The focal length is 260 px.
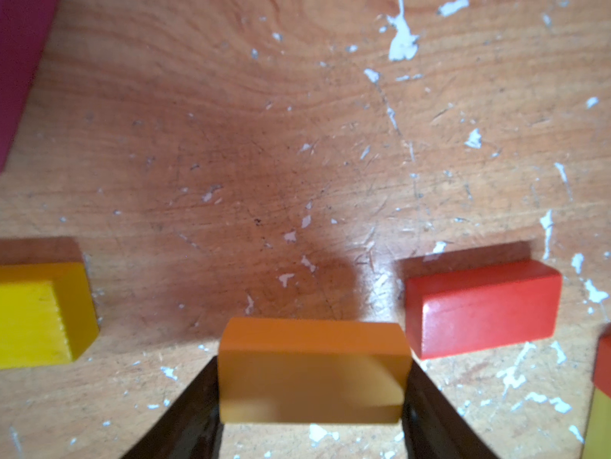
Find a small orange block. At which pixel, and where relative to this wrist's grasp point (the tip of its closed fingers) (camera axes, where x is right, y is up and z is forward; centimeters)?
(311, 369), offset (-0.1, 0.7, -1.6)

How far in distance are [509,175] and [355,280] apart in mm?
75

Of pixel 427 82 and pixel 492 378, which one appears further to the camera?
pixel 492 378

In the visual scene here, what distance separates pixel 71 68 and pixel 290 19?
6.9 cm

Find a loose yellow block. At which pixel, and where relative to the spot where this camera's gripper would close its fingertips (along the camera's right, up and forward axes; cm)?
[8, 317], offset (-9.6, 2.2, -1.2)

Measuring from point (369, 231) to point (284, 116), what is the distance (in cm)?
5.2

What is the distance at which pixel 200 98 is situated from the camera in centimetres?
8.5

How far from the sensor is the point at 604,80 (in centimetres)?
9.6

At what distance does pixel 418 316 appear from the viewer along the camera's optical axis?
0.334ft

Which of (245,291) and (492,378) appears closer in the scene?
(245,291)

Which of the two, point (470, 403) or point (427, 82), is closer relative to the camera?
point (427, 82)

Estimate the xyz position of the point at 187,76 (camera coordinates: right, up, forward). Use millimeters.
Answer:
(-38, 46, 82)

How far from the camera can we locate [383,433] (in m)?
0.132

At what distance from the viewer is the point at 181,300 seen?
0.337 ft

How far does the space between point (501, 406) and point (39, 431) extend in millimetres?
217

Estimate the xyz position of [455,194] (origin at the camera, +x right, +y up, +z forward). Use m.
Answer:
(0.061, 0.014, 0.102)

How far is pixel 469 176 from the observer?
0.330ft

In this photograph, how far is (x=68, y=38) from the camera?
0.077 meters

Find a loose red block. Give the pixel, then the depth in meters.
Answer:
(482,307), 0.101 meters

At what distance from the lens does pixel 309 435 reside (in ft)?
0.418
